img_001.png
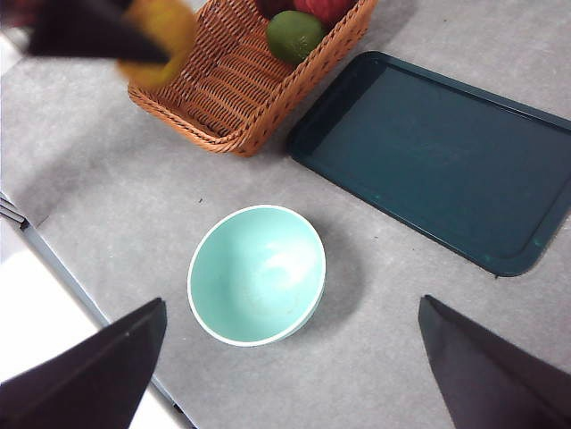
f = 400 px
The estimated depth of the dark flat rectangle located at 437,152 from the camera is 39.4 centimetres.
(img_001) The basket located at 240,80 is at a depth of 50.4 centimetres.
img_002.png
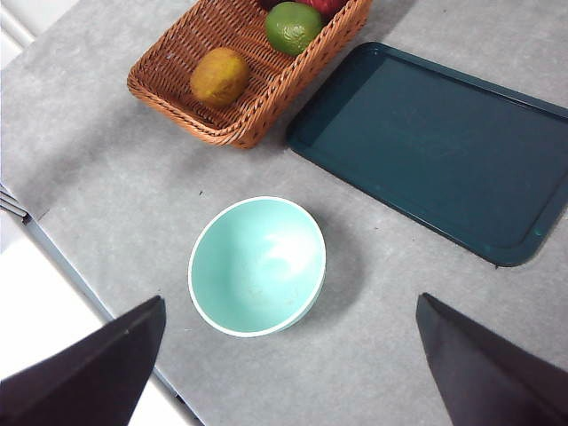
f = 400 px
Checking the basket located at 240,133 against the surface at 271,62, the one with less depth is the basket located at 240,133.
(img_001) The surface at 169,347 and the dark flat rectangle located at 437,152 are 31.8 centimetres apart.
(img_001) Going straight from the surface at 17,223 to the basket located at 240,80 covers 33.7 centimetres.
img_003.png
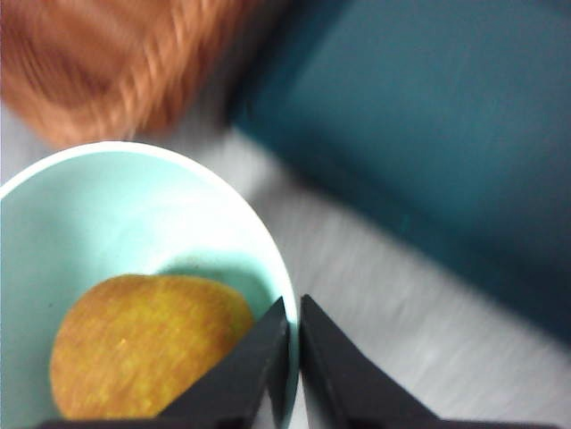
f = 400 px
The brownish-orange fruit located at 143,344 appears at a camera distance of 12.4 centimetres.
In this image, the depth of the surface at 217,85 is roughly 24.7 centimetres.
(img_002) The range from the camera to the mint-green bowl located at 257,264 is 38.8 centimetres.
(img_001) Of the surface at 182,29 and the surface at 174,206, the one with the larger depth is the surface at 174,206.
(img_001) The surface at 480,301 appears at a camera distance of 32.7 centimetres.
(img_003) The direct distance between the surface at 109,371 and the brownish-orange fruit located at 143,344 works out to 1.3 centimetres.
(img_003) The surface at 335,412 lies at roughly 7.0 centimetres from the camera.
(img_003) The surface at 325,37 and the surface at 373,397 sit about 21.1 centimetres from each other.
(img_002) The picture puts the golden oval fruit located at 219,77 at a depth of 44.6 centimetres.
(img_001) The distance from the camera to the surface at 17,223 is 51.4 centimetres.
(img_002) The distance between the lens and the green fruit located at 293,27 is 43.9 centimetres.
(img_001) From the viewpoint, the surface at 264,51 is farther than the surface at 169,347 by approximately 13.4 centimetres.
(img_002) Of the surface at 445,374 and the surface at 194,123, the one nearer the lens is the surface at 445,374.
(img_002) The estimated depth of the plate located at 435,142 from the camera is 39.2 centimetres.
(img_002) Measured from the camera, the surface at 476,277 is 33.1 centimetres away.
